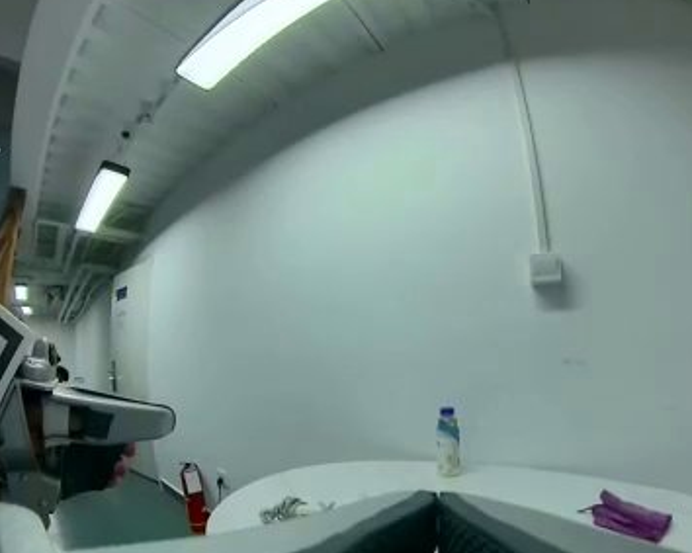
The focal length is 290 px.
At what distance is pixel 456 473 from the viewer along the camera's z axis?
65.7cm

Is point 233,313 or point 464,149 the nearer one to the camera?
point 464,149

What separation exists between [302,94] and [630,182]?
1.713m

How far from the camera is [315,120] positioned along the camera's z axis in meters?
1.566

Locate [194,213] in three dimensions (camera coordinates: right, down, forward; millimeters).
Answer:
(-1116, -477, 2242)

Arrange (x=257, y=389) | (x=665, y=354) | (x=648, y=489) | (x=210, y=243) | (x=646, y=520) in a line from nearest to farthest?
(x=646, y=520) < (x=648, y=489) < (x=665, y=354) < (x=257, y=389) < (x=210, y=243)

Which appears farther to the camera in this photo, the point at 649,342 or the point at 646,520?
the point at 649,342

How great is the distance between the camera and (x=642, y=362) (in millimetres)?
500

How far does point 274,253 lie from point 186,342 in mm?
1040

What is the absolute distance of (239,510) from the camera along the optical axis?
59.3 centimetres

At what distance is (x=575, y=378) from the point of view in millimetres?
606

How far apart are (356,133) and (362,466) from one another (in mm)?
1341

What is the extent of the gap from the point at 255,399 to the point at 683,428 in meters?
1.721

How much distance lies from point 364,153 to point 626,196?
1.001m

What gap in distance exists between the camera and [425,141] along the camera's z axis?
3.626 ft

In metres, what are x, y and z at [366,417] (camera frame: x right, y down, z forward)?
(0.055, 0.504, 0.998)

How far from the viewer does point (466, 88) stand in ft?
3.468

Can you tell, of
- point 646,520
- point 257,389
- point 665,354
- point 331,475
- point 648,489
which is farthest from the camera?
point 257,389

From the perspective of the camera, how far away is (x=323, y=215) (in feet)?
4.403

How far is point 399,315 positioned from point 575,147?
816mm

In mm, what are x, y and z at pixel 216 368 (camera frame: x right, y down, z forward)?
(-777, 499, 1701)

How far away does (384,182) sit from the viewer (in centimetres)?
117.5

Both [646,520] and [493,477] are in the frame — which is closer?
[646,520]
